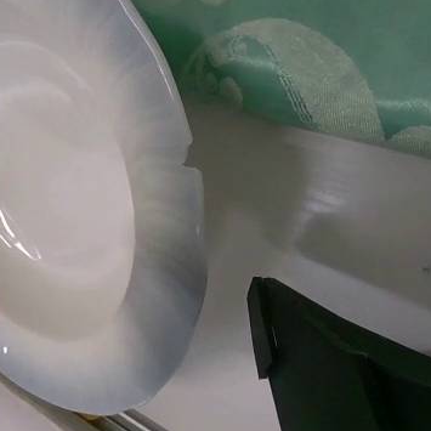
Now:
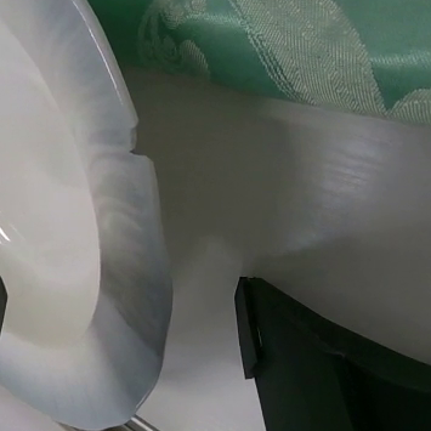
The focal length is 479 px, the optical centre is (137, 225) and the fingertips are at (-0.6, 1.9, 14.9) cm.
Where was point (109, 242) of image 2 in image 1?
[149, 240]
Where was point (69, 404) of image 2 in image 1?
[84, 392]
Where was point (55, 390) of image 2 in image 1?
[68, 379]
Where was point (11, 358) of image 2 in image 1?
[22, 352]
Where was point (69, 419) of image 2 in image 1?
[83, 406]
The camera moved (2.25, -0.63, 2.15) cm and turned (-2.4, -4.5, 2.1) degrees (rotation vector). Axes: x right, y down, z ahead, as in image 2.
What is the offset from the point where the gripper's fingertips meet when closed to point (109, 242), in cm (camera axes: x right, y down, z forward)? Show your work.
Same point in image 1: (149, 240)
Lens distortion: small
With the camera's turn undone = (149, 240) rotated by (2.4, 4.5, -2.1) degrees = (187, 219)
Parallax in x = 187 - 109 = 78 px
Pixels from centre = 187 - 137 = 50 px
Depth = (focal length × move right - pixels from centre × move ahead) / parallax = (479 × 2.25 - 50 × 2.15) / 78 = (1077.75 - 107.5) / 78 = 970.25 / 78 = 12.4 cm
Right of the camera = (x - centre x) × depth / focal length = (109 - 137) × 12.4 / 479 = -0.7 cm
Down from the camera = (y - centre y) × depth / focal length = (242 - 225) × 12.4 / 479 = 0.4 cm
From the fingertips = (right, down, depth) - fingertips = (-0.7, 0.4, 12.4) - (-0.6, 1.9, 14.9) = (-0.1, -1.5, -2.5) cm
Is that point where the fingertips would close? no
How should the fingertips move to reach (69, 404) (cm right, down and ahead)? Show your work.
Same point in image 1: (84, 392)
Lens distortion: small
With the camera's turn undone = (84, 392) rotated by (2.4, 4.5, -2.1) degrees = (128, 370)
Parallax in x = 128 - 69 = 59 px
Pixels from centre = 128 - 137 = -9 px
Depth = (focal length × move right - pixels from centre × move ahead) / parallax = (479 × 2.25 - (-9) × 2.15) / 59 = (1077.75 - (-19.35)) / 59 = 1097.1 / 59 = 18.6 cm
Right of the camera = (x - centre x) × depth / focal length = (69 - 137) × 18.6 / 479 = -2.6 cm
Down from the camera = (y - centre y) × depth / focal length = (404 - 225) × 18.6 / 479 = 7.0 cm
From the fingertips = (right, down, depth) - fingertips = (-2.6, 7.0, 18.6) - (-0.6, 1.9, 14.9) = (-2.0, 5.1, 3.7) cm
Is that point where the fingertips would close? no
